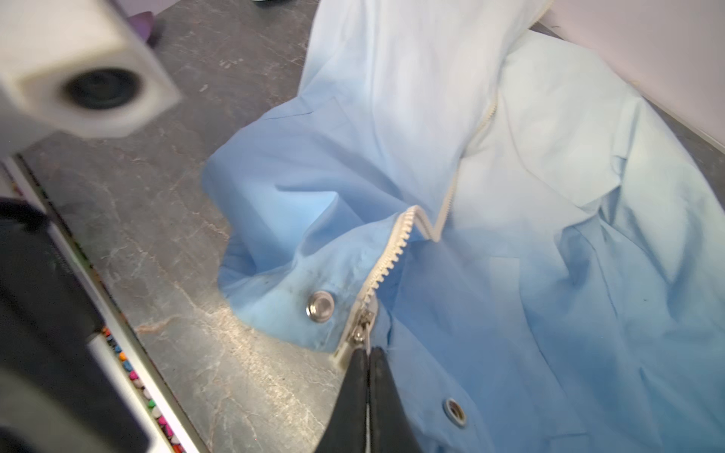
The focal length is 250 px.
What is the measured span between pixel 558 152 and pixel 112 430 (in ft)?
1.146

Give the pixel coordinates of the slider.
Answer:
(366,313)

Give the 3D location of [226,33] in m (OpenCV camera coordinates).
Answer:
(-0.221, -0.274, 0.401)

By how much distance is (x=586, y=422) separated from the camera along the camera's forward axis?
233mm

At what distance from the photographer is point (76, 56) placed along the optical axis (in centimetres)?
6.5

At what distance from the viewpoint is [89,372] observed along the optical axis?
0.074 m

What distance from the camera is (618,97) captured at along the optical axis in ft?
0.810

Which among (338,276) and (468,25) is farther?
(468,25)

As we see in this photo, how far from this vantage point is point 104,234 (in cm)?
30.8

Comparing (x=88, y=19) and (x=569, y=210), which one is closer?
(x=88, y=19)

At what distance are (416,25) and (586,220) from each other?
0.262 m

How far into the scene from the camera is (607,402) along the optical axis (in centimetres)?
23.7

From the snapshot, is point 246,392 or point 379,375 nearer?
point 379,375

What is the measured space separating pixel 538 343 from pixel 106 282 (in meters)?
0.479

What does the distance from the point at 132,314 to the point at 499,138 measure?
45.4 cm

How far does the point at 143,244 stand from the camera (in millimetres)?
306

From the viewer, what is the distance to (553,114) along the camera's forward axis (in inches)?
10.91

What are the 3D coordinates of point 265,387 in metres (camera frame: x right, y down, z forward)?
(-0.106, 0.167, 0.268)
